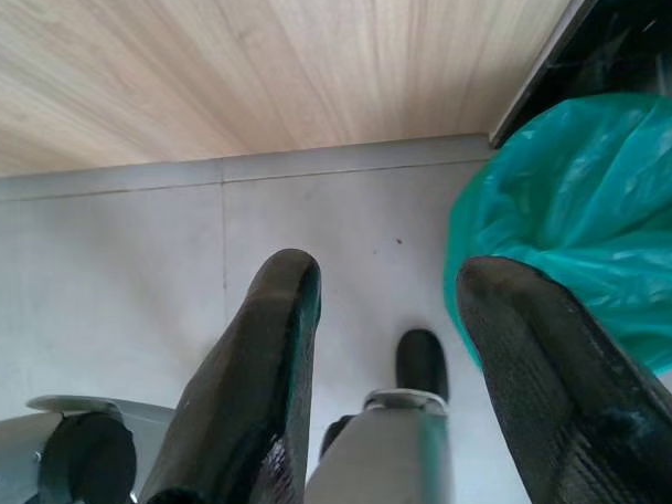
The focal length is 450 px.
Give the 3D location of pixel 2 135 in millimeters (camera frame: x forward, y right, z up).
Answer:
(536, -409, 143)

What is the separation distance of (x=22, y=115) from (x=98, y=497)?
0.406 meters

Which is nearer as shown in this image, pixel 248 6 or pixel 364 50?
pixel 248 6

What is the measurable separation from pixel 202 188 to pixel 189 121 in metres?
0.205

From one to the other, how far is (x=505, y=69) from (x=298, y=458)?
45.0cm

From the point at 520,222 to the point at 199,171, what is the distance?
51.0cm

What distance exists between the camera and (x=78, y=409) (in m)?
0.358

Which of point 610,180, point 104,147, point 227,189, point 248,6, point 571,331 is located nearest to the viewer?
point 571,331

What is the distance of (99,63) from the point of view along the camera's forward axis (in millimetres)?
381

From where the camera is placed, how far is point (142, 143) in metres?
0.581

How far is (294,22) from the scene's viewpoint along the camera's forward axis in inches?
13.22

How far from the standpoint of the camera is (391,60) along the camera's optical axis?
40.0 centimetres

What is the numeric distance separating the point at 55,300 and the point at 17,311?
0.078m

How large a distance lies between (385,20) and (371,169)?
33.5cm

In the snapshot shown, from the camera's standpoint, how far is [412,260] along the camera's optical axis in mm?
651

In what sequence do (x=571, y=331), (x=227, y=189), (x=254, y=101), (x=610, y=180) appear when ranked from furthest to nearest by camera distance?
(x=227, y=189), (x=254, y=101), (x=610, y=180), (x=571, y=331)

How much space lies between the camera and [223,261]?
0.697 m

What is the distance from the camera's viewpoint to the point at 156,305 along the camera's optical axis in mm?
708

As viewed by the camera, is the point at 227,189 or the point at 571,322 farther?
the point at 227,189

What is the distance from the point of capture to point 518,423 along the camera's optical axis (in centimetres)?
7.5

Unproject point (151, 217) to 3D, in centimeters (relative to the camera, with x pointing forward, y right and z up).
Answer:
(72.3, -30.3, 5.8)

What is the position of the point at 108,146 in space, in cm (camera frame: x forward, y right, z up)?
(59.1, -30.7, 14.3)

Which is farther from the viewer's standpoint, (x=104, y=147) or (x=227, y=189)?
(x=227, y=189)
